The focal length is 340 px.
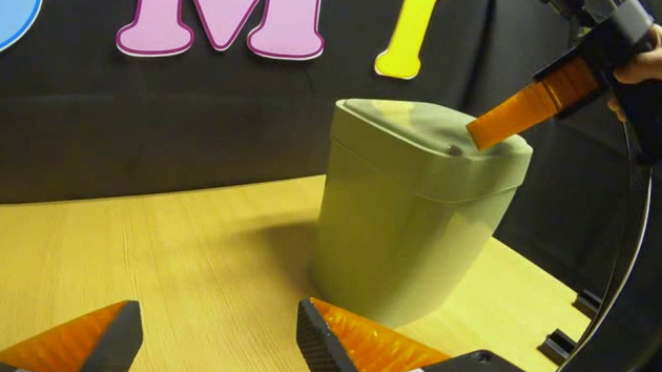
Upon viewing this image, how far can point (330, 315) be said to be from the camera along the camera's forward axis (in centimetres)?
13.9

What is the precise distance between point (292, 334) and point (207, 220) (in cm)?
28.1

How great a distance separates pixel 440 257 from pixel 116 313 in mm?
312

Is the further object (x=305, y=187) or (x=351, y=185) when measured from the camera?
(x=305, y=187)

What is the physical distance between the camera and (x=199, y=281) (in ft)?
1.343

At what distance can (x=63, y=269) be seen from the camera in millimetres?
337

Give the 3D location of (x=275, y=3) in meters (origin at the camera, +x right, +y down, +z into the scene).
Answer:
(-0.067, -0.329, 0.463)

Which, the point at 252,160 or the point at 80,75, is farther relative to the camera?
the point at 252,160

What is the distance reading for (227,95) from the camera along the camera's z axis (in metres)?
0.513

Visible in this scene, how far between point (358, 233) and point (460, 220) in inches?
4.54

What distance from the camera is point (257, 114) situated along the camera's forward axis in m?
0.573

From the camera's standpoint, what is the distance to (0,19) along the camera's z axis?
0.212 meters

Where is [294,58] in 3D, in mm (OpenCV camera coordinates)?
(-52, -248, 542)

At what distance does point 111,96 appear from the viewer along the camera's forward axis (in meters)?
0.394

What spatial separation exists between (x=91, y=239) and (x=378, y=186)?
1.384ft

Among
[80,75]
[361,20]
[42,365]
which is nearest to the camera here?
[42,365]

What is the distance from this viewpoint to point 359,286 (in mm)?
381

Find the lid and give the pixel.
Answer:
[425, 132]
